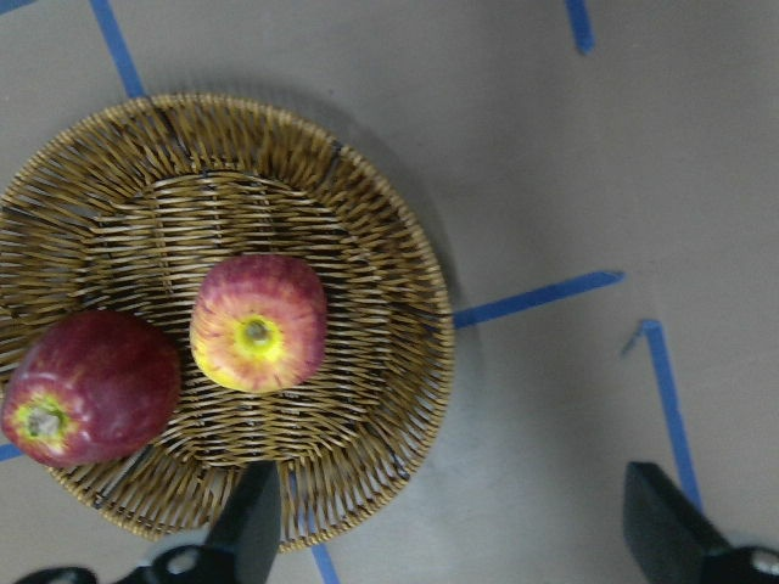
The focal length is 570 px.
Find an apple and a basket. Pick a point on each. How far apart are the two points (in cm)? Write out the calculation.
Apple: at (93, 388), depth ≈ 27.9 cm
Basket: at (161, 187), depth ≈ 32.2 cm
Difference in the image plane ≈ 10.8 cm
Depth difference = 32.2 − 27.9 = 4.3 cm
Straight-line distance = √(difference in the image plane² + depth difference²) = √(10.8² + 4.3²) = 11.6 cm
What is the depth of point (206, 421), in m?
0.348
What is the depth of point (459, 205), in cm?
32.3
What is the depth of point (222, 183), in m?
0.320
